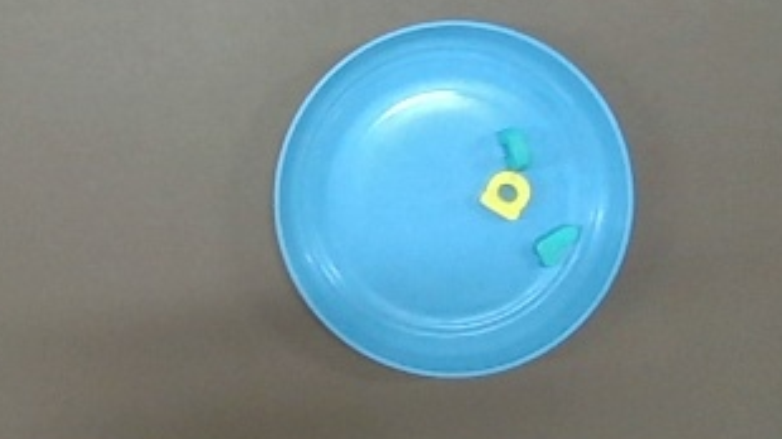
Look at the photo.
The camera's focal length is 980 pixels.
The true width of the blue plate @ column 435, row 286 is 0.20m.
